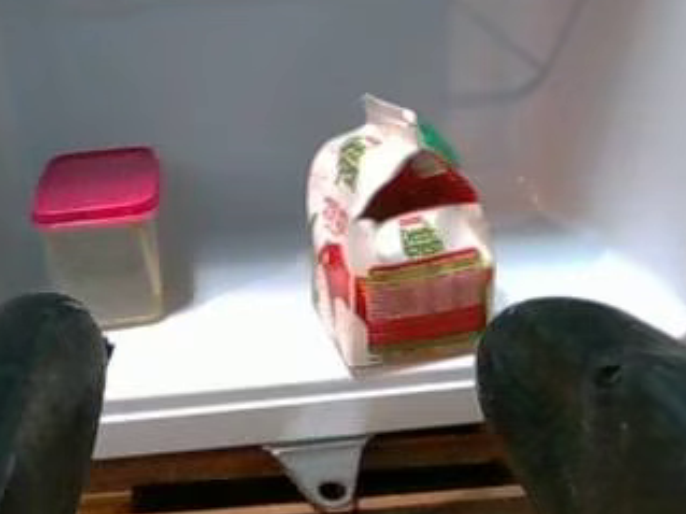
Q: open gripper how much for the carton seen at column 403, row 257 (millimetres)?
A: About 77 millimetres
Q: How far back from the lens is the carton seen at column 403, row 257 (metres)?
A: About 0.354 metres
